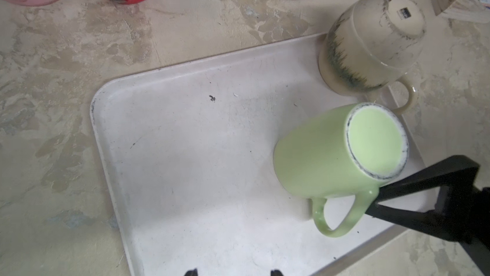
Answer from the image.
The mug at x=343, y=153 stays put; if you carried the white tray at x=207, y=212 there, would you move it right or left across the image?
right

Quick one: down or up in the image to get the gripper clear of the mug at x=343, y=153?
down

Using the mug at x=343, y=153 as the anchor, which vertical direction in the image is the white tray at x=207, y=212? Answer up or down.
down

